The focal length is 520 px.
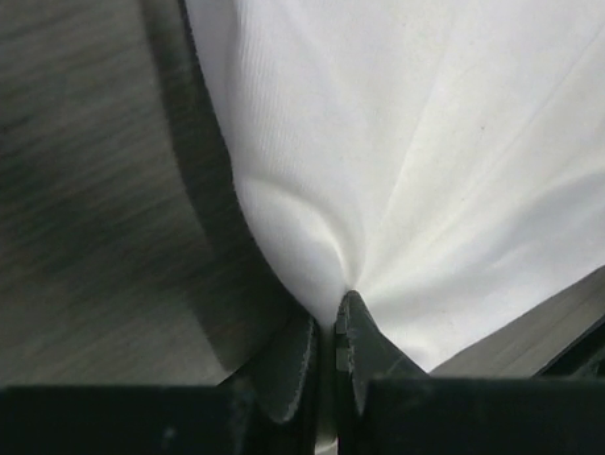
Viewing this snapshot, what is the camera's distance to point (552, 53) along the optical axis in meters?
0.152

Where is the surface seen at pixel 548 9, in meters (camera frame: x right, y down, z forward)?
(0.071, -0.063, 0.144)

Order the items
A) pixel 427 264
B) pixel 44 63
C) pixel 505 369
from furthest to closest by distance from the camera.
pixel 505 369, pixel 427 264, pixel 44 63

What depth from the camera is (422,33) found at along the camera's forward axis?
0.421ft

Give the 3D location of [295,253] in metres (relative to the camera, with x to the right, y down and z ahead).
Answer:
(-0.001, 0.006, 0.123)

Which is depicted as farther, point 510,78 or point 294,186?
point 510,78

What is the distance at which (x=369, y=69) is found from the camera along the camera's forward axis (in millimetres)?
125

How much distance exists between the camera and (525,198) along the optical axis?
17.3cm

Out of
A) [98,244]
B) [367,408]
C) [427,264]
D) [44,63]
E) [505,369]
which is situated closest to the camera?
[367,408]

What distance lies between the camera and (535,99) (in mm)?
157

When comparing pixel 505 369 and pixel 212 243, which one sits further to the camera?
pixel 505 369

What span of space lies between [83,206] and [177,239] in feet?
0.072

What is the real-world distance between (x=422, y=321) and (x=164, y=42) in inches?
4.45

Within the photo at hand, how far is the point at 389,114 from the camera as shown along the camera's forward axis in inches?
5.22

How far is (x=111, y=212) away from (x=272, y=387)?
5.3cm

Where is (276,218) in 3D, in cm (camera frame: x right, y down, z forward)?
(-0.6, -0.2, 12.0)

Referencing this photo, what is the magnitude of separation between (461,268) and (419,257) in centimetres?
2.0

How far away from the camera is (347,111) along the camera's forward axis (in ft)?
0.411

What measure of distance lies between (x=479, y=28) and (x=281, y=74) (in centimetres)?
6.2

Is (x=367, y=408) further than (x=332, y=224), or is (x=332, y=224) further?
(x=332, y=224)

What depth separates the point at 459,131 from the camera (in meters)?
0.147

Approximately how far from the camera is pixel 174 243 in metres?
0.121

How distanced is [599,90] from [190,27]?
0.141 m
